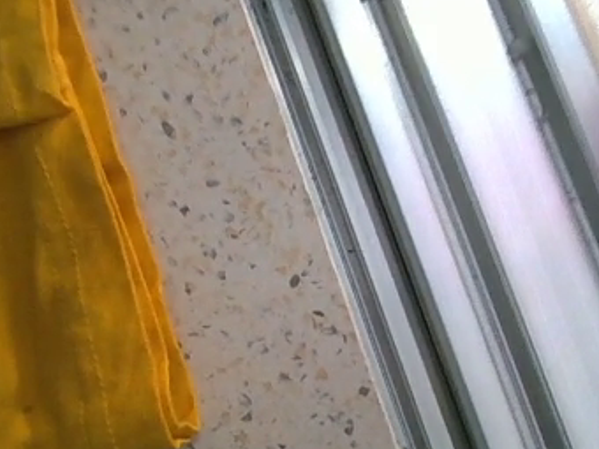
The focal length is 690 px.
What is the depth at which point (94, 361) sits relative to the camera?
164 millimetres

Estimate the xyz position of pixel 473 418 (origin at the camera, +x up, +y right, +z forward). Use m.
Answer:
(-0.048, 0.042, 0.168)

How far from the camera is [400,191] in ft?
0.585

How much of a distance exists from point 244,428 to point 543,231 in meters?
0.090

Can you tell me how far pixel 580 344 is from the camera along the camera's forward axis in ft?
0.558

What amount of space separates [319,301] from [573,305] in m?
0.062

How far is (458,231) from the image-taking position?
0.176 m

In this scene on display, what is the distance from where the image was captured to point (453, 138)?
18.0 cm

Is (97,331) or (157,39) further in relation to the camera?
(157,39)

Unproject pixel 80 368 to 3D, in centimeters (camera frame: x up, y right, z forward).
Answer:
(-3.6, -5.5, 16.5)

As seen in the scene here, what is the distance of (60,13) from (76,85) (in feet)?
0.071

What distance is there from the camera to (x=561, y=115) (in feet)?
0.586

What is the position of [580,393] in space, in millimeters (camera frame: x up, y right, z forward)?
(-41, 67, 168)

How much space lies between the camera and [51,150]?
0.583 ft

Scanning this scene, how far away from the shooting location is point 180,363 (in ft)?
0.568

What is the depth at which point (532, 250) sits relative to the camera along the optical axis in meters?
0.175

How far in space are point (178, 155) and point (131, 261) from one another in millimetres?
32

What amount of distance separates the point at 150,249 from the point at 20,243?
0.119 feet

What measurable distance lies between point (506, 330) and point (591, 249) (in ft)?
0.094
